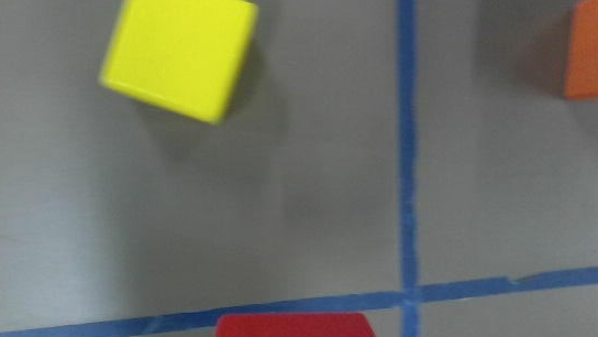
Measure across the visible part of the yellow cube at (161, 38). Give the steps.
Physical size ≈ 5.3 cm
Edges: (117, 24), (241, 65)
Size in pixels = sqrt((241 - 117)^2 + (65 - 24)^2) = 131 px
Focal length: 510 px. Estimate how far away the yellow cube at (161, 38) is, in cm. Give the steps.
Depth = focal length * physical size / size in pixels = 510 * 5.3 / 131 = 20.6 cm
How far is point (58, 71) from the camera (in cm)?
25.4
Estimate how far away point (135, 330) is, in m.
0.277
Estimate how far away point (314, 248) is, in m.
0.274
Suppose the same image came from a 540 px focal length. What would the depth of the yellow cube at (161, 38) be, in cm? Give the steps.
Depth = focal length * physical size / size in pixels = 540 * 5.3 / 131 = 21.8 cm
